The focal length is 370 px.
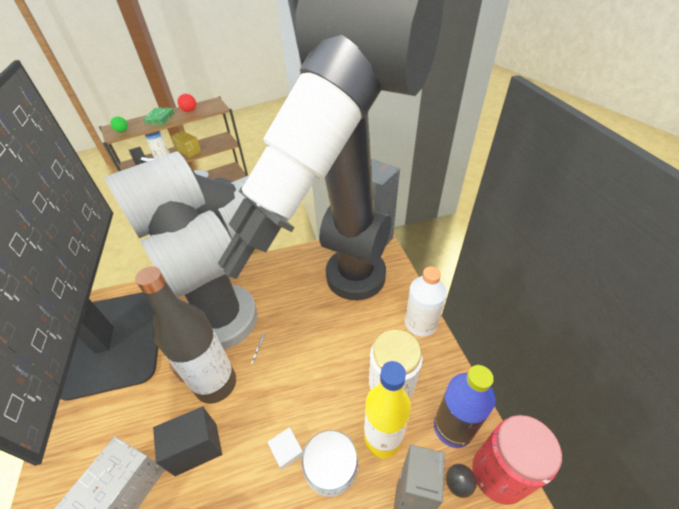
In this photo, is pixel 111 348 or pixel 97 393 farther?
pixel 111 348

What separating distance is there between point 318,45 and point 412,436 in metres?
0.567

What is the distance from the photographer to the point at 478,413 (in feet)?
1.598

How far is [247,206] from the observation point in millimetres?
381

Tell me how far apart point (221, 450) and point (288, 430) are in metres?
0.112

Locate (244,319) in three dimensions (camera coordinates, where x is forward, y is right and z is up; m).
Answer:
(0.722, -0.187, -0.127)

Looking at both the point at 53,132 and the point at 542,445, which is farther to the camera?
the point at 53,132

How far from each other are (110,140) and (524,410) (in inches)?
71.83

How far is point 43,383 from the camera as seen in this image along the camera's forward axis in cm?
50.8

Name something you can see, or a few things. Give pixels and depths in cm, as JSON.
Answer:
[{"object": "bottle", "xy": [187, 340], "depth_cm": 51.1}, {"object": "can", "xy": [330, 462], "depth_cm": 54.3}, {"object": "block", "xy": [285, 449], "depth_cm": 57.0}, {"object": "box", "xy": [187, 441], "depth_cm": 53.0}]

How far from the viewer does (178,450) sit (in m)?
0.522

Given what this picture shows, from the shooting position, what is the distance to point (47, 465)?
0.585m

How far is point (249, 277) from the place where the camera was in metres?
0.841

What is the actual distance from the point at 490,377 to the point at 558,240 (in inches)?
16.31

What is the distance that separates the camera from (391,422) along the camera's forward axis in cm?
47.2

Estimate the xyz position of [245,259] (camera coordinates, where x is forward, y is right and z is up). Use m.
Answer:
(0.378, -0.096, -0.005)

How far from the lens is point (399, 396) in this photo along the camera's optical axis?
0.448 metres
